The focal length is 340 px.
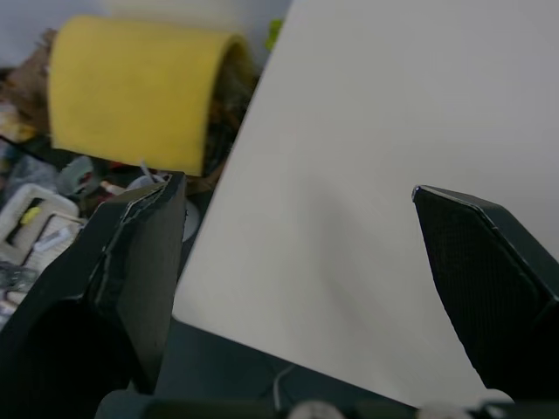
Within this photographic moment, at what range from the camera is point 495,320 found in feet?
0.215

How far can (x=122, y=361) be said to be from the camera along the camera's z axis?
0.062 metres

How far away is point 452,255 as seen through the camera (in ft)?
0.261

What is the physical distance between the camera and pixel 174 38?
82.8 centimetres

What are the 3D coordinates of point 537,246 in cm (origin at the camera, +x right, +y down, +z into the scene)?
(5.0, 0.7, 6.5)

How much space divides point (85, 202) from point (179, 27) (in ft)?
1.885

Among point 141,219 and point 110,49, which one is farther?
point 110,49

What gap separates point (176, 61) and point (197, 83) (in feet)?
0.230

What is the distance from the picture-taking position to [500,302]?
6.4 cm

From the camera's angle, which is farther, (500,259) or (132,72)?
(132,72)

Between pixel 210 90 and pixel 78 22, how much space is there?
386 millimetres

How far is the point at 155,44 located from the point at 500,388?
0.937 meters

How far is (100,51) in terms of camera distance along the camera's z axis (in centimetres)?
83.5

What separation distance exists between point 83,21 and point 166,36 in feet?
0.752

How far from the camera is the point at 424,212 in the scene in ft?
0.310

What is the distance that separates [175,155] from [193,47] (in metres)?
0.264

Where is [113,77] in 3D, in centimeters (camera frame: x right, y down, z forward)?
(-40.4, -32.3, 83.8)

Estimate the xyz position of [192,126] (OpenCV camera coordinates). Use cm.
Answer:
(-21.3, -20.4, 84.9)

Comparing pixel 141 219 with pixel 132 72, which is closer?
pixel 141 219

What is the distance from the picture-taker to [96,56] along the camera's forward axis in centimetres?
83.7

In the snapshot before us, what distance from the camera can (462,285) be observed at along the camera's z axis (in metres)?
0.075
